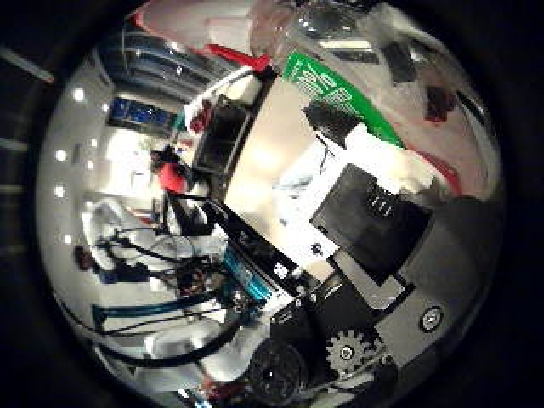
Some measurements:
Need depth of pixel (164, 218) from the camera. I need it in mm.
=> About 1258 millimeters
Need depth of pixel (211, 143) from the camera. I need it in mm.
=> About 2369 millimeters
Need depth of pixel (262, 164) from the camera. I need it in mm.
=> About 598 millimeters
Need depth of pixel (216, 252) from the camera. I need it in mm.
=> About 602 millimeters
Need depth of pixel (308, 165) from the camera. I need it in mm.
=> About 442 millimeters
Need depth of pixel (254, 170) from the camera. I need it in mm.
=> About 628 millimeters
